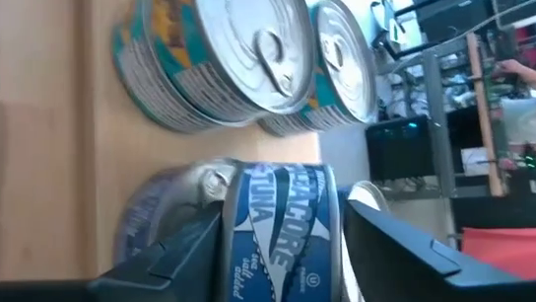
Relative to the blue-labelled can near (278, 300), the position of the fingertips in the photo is higher.
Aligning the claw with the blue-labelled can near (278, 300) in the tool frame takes 0.2 inches to the left and 0.3 inches down.
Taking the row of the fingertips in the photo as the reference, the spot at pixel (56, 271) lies below it.
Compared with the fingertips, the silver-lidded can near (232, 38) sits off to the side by 0.8 inches to the left.
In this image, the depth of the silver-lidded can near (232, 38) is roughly 4.9 inches.
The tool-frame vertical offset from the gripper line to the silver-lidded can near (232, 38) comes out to 2.2 inches up.
